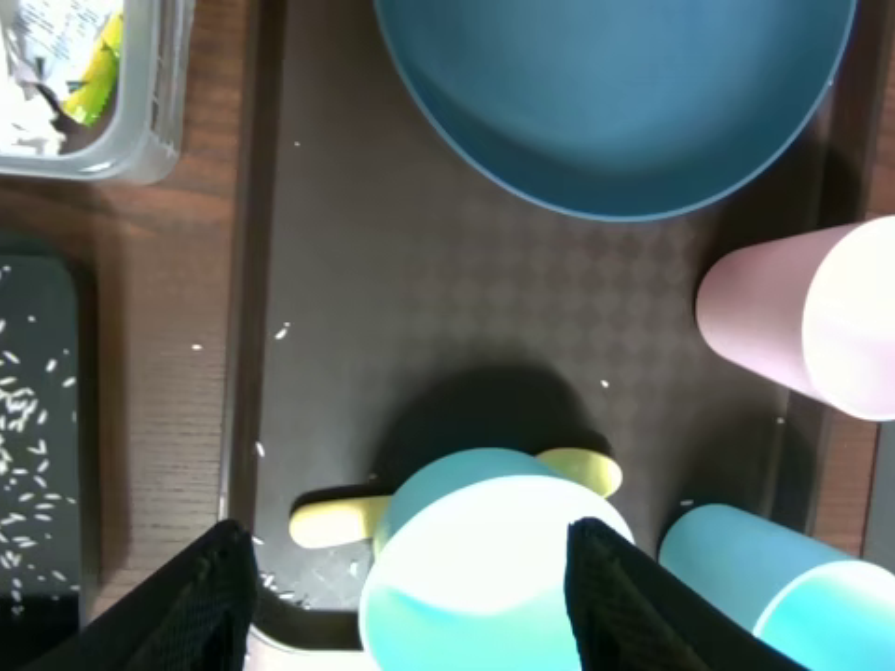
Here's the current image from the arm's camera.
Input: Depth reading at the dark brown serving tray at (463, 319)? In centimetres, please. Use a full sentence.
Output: The dark brown serving tray at (463, 319) has a depth from the camera of 28.8 cm.
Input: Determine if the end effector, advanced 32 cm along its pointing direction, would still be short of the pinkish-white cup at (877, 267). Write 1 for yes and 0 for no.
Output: 0
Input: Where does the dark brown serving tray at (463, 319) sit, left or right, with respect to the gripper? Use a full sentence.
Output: Horizontally, the dark brown serving tray at (463, 319) is offset from the gripper to the right.
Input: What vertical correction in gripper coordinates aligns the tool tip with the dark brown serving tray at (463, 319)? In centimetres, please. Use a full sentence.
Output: The TCP, moving up or down in the gripper frame to center on the dark brown serving tray at (463, 319), needs to go 4.7 cm down.
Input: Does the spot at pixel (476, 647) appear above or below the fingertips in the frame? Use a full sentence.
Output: The spot at pixel (476, 647) appears below the fingertips in the frame.
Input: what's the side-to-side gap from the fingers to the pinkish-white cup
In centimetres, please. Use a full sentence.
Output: To be in line with the pinkish-white cup, the fingertips should slide 19.3 cm to the right.
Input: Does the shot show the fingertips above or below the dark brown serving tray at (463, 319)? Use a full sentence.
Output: The fingertips appear below the dark brown serving tray at (463, 319) in the shot.
